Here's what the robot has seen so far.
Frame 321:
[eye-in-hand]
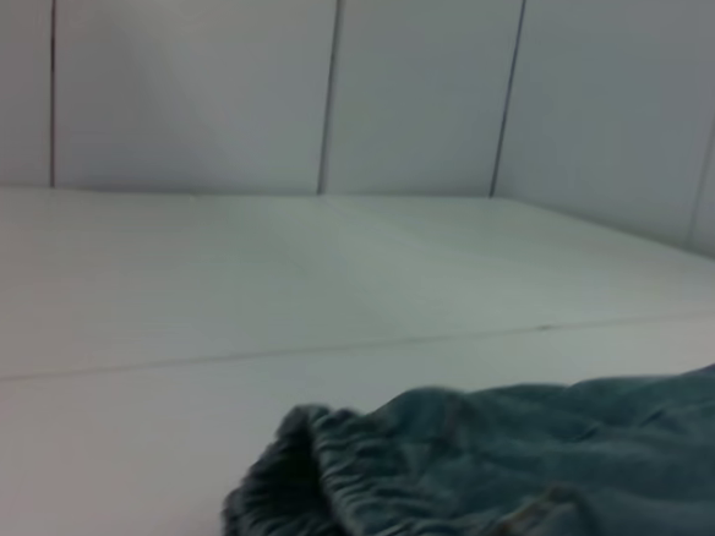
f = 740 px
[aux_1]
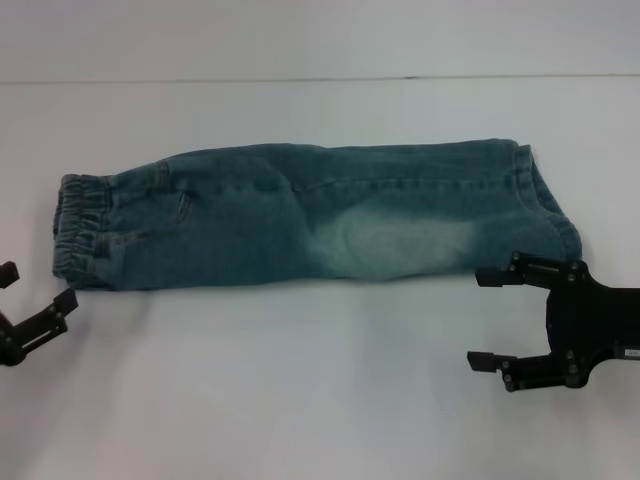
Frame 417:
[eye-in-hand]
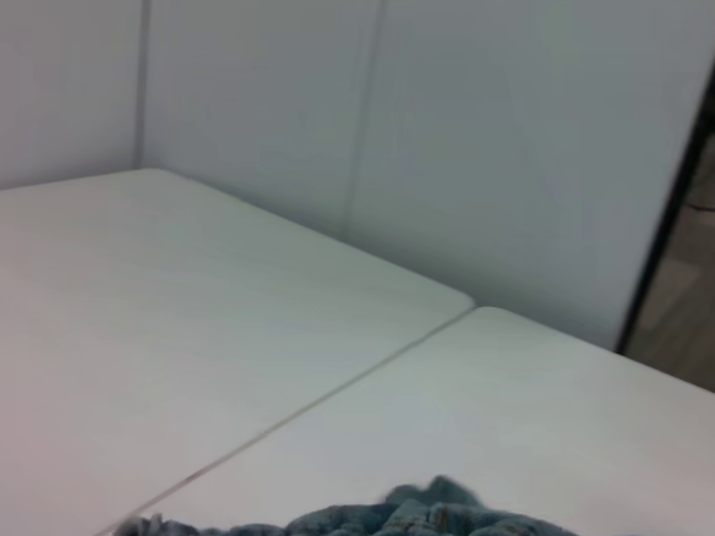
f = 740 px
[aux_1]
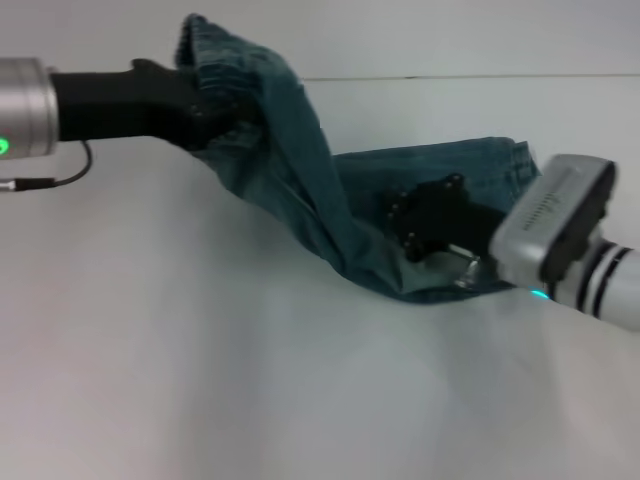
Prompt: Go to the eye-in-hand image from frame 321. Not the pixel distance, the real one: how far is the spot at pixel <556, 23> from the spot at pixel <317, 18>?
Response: Roughly 42.9 cm.

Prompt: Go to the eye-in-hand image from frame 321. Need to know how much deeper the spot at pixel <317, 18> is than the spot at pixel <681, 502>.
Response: Roughly 73.0 cm.

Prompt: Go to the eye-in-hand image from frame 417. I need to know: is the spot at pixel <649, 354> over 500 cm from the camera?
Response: No.

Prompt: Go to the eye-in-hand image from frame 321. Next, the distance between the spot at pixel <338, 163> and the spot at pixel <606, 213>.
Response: Roughly 44.5 cm.

